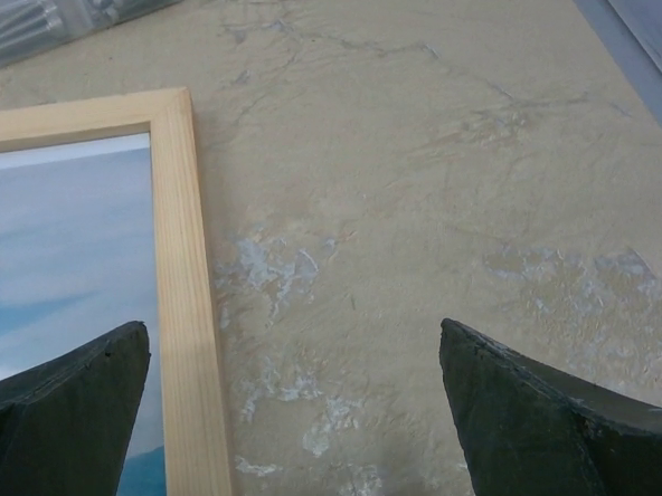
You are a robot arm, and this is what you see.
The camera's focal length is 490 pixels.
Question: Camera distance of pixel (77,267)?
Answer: 20.2 cm

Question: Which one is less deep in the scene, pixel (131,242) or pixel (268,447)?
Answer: pixel (268,447)

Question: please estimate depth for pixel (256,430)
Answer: 17.6 cm

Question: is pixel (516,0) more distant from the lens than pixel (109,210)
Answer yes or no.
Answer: yes

